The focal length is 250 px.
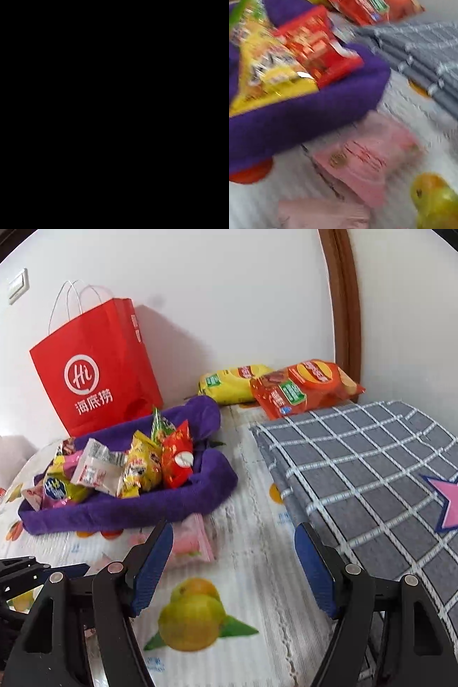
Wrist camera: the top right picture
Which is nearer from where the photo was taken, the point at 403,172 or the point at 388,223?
the point at 388,223

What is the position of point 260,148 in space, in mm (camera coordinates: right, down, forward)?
(-52, 20, 151)

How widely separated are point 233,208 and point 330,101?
0.301 ft

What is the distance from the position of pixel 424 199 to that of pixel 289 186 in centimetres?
9.2

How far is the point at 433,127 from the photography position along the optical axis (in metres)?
0.222

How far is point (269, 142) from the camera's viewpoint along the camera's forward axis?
0.153 m

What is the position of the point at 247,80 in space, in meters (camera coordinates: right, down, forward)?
(-0.067, -0.026, 0.168)

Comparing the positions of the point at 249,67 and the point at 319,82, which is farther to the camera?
the point at 319,82

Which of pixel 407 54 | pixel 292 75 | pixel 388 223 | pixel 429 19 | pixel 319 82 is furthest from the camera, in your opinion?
pixel 429 19

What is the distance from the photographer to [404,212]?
151mm

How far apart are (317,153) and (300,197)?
0.033 metres

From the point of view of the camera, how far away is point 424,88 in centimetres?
25.6

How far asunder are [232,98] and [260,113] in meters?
0.066

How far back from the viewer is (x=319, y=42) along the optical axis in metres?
0.200

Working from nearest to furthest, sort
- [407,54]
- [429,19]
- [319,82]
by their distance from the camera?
1. [319,82]
2. [407,54]
3. [429,19]

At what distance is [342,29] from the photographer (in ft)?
1.133

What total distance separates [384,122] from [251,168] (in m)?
0.103

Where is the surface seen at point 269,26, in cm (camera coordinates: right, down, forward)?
(-6.7, -8.5, 22.0)

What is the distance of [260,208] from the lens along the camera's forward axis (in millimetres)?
133

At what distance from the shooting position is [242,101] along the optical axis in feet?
0.561

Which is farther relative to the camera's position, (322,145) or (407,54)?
(407,54)

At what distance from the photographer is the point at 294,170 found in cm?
15.8

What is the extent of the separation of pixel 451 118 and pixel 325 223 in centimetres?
18.0
